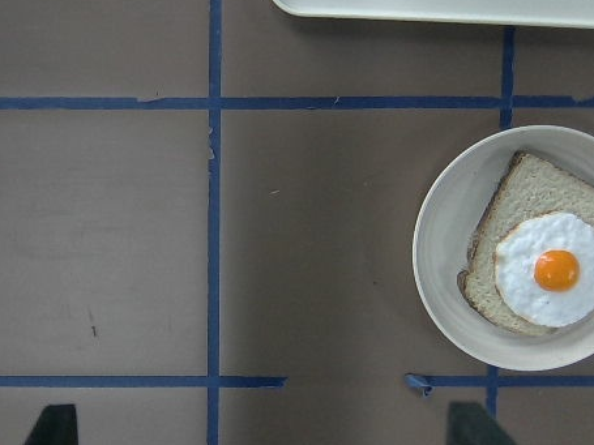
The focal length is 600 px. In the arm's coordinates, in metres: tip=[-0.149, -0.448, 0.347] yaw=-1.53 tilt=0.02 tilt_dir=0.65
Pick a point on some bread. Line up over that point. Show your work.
Bread: at (535, 187)
Where the gripper would land: (229, 232)
Offset right in the image ≈ 0.246 m
Offset up in the image ≈ 0.037 m
Image right, in the arm's axes = (cos(yaw), sin(yaw)) = (cos(-1.53), sin(-1.53)) = (0.041, -0.999)
Image up, in the arm's axes = (-sin(yaw), cos(yaw)) = (0.999, 0.041)
Move = offset right * image right + offset up * image up = 0.246 * (0.041, -0.999) + 0.037 * (0.999, 0.041) = (0.047, -0.244) m
Goal = tip + move = (-0.149, -0.448) + (0.047, -0.244) = (-0.102, -0.692) m
Distance to move = sqrt(0.047^2 + (-0.244)^2) = 0.248 m
Lined up to begin with (within 0.02 m)? 0.248 >= 0.02, so no
